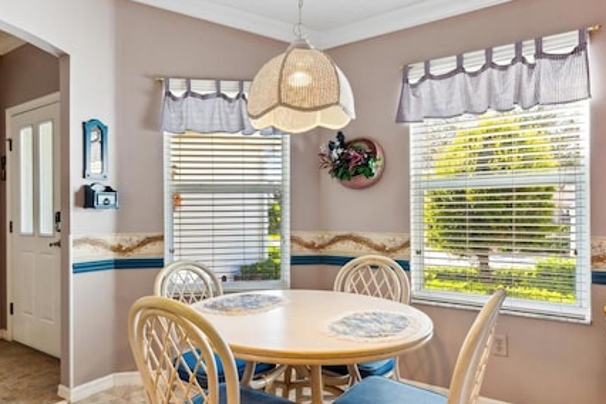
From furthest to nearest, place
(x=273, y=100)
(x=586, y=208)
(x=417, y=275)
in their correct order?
(x=417, y=275) > (x=586, y=208) > (x=273, y=100)

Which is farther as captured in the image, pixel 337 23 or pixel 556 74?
pixel 337 23

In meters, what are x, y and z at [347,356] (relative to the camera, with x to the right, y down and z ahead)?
(0.14, 0.52, 1.46)

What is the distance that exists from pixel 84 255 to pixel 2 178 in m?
1.92

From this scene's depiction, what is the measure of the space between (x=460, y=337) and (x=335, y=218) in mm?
1177

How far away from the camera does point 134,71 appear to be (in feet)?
9.75

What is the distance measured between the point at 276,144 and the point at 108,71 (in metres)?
1.30

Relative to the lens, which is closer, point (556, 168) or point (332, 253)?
point (556, 168)

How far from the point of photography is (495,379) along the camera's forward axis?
9.03 ft

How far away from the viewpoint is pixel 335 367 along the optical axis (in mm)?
2171

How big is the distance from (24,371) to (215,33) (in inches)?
114

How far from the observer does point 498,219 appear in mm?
2833

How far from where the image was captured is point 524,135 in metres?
2.78

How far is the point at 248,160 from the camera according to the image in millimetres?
3305

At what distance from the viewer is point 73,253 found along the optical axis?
2579 mm

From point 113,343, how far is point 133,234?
77cm

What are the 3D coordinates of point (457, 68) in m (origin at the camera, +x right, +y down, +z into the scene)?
(0.95, -0.83, 2.92)

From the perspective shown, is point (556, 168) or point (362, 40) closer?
point (556, 168)

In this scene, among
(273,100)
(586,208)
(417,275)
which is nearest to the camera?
(273,100)

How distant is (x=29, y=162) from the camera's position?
11.8 ft

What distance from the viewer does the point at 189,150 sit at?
10.3 feet

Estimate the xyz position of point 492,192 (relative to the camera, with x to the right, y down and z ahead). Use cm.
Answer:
(115, -5, 286)

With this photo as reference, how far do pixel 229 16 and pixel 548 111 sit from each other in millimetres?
2164
